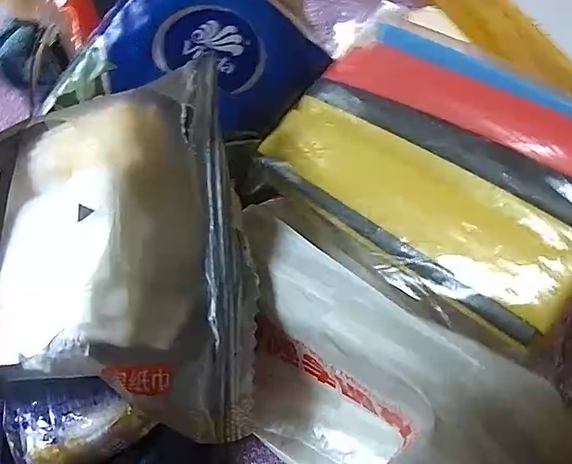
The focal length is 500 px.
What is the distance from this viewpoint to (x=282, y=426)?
0.343 ft

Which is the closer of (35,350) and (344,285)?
(35,350)

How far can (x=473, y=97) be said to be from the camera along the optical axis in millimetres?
98

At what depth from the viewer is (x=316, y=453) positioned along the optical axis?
10.1 cm

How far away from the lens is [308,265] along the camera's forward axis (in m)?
0.102

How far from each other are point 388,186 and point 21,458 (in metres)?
0.090

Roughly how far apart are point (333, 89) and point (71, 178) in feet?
0.193

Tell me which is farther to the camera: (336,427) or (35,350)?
(336,427)

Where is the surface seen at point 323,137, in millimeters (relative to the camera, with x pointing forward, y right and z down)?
(105, 8, -20)

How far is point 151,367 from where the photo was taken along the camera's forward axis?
0.270 feet

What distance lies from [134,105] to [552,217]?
8.4cm

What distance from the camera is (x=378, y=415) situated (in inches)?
3.72

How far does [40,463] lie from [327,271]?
69mm

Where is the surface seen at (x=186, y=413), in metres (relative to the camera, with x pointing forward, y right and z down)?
(0.089, -0.020, 0.033)

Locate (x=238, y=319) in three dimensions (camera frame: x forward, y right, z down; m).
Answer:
(0.098, -0.010, 0.017)

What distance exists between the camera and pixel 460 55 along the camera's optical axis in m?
0.103

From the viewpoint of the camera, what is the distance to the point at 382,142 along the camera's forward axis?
3.95 inches

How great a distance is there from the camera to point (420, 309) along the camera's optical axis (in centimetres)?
9.1

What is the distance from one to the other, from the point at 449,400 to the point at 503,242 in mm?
31
